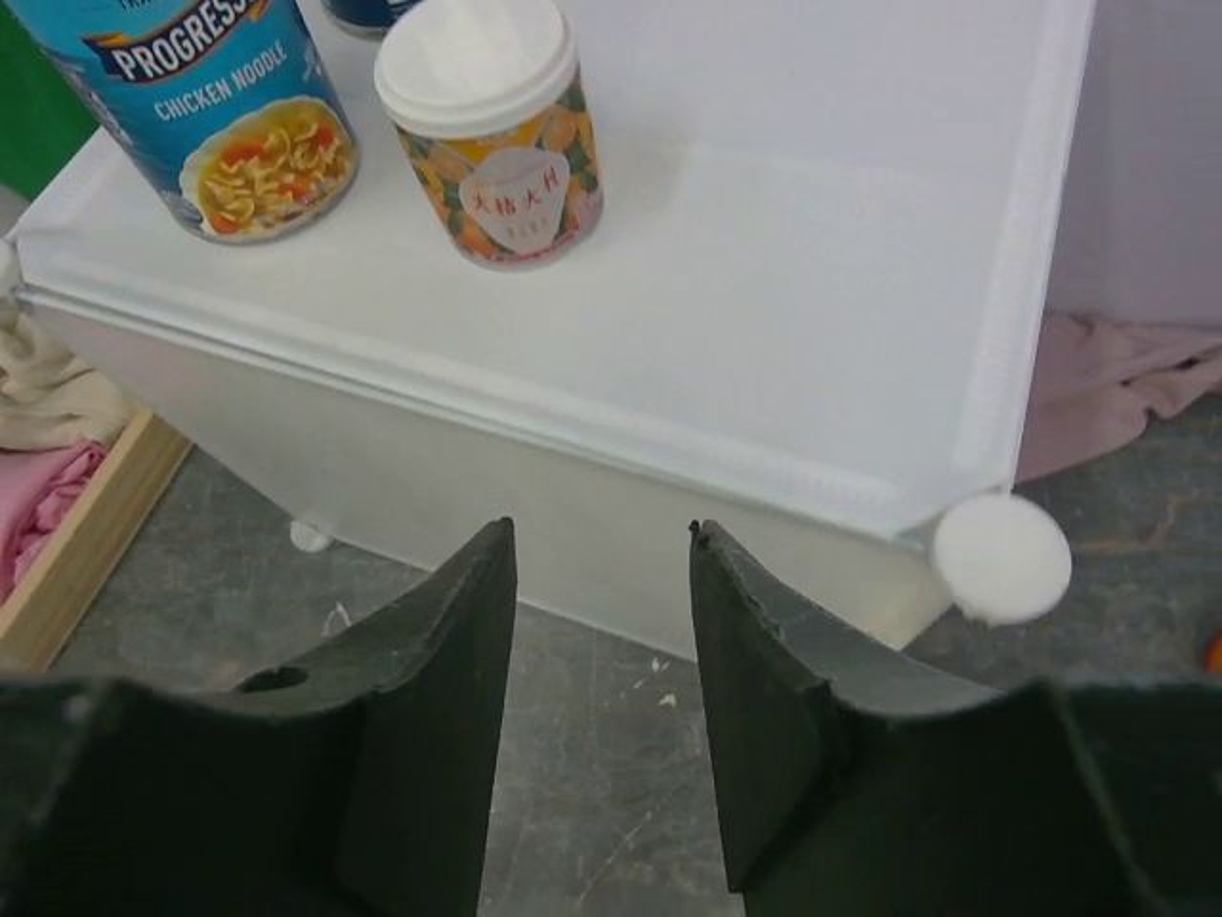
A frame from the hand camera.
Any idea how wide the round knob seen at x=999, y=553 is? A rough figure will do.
4 centimeters
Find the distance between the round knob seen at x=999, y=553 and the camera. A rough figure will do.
20 centimeters
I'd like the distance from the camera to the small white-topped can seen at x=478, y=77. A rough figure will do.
23 centimeters
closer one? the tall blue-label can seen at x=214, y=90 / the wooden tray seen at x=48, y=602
the tall blue-label can
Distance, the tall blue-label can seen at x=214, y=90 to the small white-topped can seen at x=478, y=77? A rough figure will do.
10 centimeters
